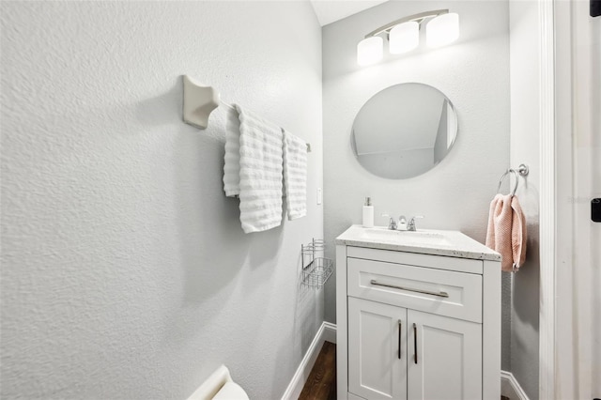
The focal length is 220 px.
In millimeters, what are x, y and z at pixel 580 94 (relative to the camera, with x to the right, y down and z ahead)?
(997, -376, 779)

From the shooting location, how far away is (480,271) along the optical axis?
2.82ft

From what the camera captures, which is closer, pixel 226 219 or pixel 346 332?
pixel 226 219

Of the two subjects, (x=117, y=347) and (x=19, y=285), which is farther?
(x=117, y=347)

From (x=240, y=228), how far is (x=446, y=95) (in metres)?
1.39

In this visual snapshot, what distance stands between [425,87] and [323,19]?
856mm

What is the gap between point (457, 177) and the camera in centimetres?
127

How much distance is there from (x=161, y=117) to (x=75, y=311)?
1.34 ft

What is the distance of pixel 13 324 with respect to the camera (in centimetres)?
31

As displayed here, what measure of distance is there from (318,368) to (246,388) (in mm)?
752

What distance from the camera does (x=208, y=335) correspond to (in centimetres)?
63

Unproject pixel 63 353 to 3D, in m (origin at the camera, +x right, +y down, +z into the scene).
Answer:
(-0.38, 0.25, 0.36)

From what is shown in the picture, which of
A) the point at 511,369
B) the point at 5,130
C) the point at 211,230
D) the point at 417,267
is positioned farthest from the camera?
the point at 511,369

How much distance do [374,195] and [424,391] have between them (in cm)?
100

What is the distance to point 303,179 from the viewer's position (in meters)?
1.05

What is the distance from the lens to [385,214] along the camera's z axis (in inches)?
56.7

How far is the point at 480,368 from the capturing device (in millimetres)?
861

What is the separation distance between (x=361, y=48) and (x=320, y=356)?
2.04 m

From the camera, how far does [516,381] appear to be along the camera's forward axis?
1.13 m

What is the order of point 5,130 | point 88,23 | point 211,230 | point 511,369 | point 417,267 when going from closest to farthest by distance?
1. point 5,130
2. point 88,23
3. point 211,230
4. point 417,267
5. point 511,369

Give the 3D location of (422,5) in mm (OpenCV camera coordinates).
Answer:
(729, -1169, 1313)

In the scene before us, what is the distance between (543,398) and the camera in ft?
2.95

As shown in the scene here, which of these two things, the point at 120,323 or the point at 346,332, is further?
the point at 346,332
